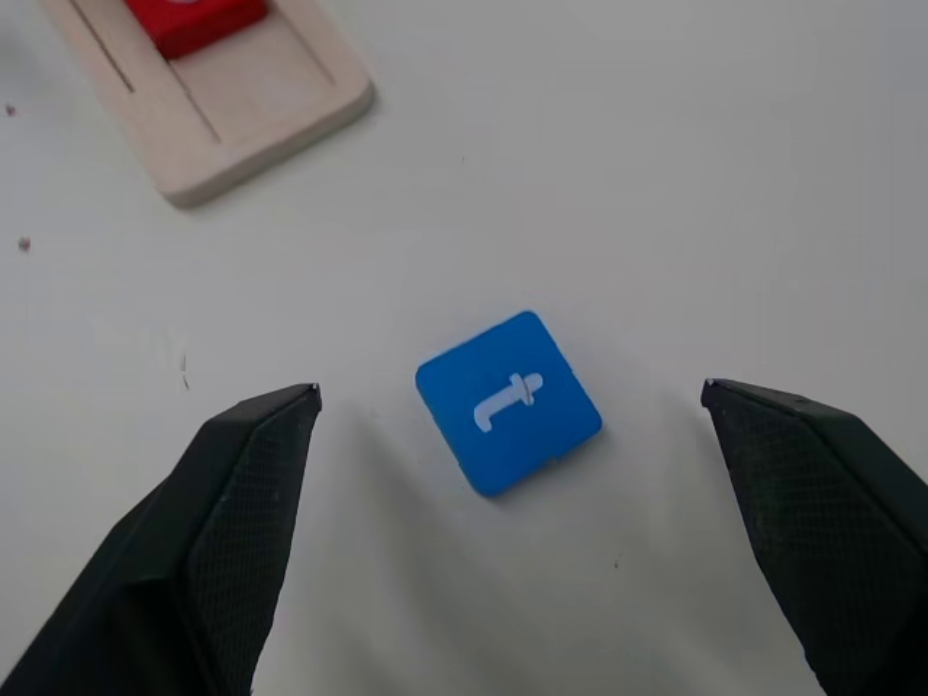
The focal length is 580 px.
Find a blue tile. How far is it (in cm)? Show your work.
Position in the image: (508, 402)
Endpoints: (470, 341), (544, 464)
Apparent size = sqrt((544 - 470)^2 + (464 - 341)^2) = 144 px
True size: about 2.8 cm
Distance = focal length * true size / apparent size = 580 * 2.8 / 144 = 11.3 cm
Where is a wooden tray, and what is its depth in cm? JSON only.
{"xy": [208, 116], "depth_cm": 14.1}
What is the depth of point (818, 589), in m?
0.070
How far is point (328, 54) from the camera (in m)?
0.145
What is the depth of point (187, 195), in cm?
13.7
